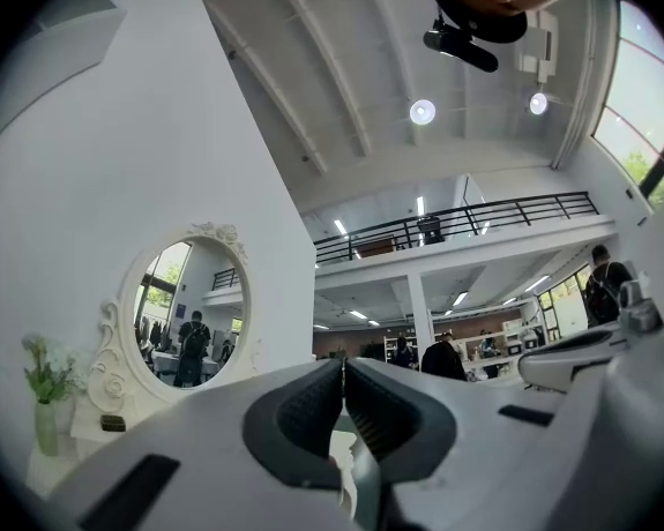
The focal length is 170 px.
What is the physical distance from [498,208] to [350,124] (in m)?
4.271

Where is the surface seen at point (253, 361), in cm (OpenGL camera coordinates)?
(-36.4, -44.0, -70.3)

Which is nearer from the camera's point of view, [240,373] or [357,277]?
[240,373]

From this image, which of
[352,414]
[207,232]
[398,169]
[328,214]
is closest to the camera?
[352,414]

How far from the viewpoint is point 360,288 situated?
3890 millimetres

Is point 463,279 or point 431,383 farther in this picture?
point 463,279

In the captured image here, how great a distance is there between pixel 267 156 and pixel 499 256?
3.904 m

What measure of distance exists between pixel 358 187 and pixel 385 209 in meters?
1.185

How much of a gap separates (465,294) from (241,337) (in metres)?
5.180

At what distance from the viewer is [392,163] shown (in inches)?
169.83

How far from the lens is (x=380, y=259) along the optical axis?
340.6cm

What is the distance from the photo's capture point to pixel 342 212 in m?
5.321

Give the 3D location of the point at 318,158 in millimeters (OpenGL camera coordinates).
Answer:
(-414, 3046, -4537)

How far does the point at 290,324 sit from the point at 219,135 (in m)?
1.151

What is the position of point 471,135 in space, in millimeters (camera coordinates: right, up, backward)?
(3928, 3778, -3456)

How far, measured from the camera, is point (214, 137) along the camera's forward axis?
2.179 ft

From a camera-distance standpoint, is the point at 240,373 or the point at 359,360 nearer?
the point at 359,360

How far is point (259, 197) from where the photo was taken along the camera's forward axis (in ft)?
3.251

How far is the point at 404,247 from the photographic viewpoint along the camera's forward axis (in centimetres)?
362.4

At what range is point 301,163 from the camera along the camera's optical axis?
464.7cm

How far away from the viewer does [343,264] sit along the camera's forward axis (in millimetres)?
3715

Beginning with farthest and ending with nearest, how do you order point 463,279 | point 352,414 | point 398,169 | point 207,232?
1. point 398,169
2. point 463,279
3. point 207,232
4. point 352,414

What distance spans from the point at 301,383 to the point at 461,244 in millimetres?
3773
